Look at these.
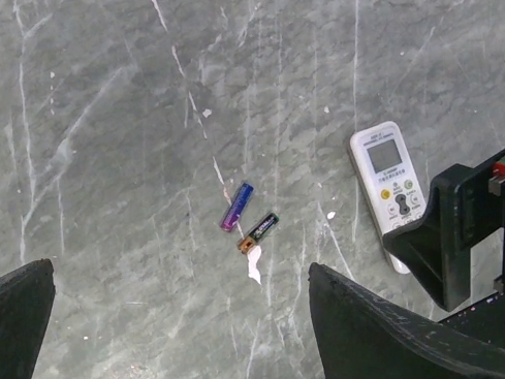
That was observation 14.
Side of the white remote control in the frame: right.
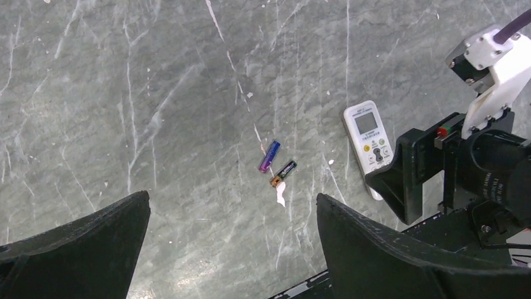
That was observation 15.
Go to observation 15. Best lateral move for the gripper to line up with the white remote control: right.
